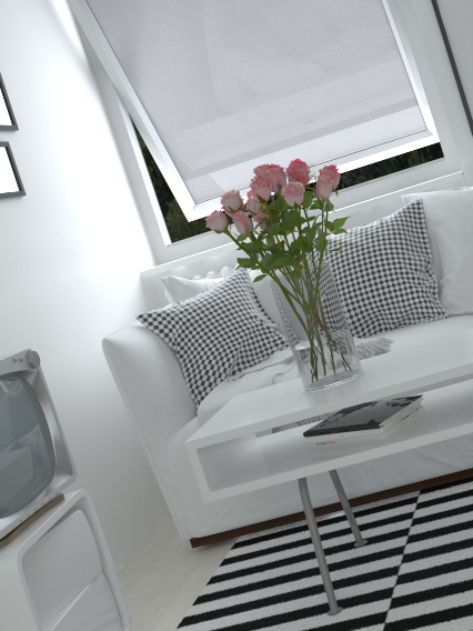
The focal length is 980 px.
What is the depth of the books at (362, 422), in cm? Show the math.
Endpoints: (308, 428), (417, 412)
Physical span ≈ 28.6 cm
Span in the image = √((417 - 308)² + (428 - 412)²) = 110 px
Depth = focal length × physical span / span in the image = 980 × 28.6 / 110 = 254.8 cm
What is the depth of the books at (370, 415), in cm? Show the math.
Endpoints: (306, 430), (417, 411)
Physical span ≈ 29.2 cm
Span in the image = √((417 - 306)² + (430 - 411)²) = 113 px
Depth = focal length × physical span / span in the image = 980 × 29.2 / 113 = 253.2 cm
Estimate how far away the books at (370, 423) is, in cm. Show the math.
Endpoints: (305, 431), (418, 412)
Physical span ≈ 29.8 cm
Span in the image = √((418 - 305)² + (431 - 412)²) = 115 px
Depth = focal length × physical span / span in the image = 980 × 29.8 / 115 = 253.9 cm
